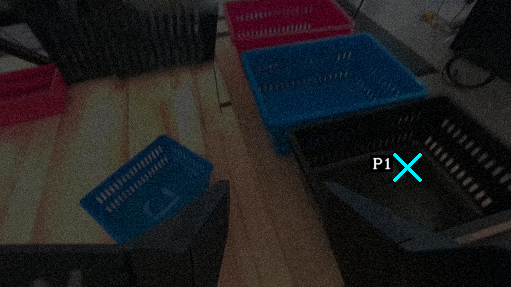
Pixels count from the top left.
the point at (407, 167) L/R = right
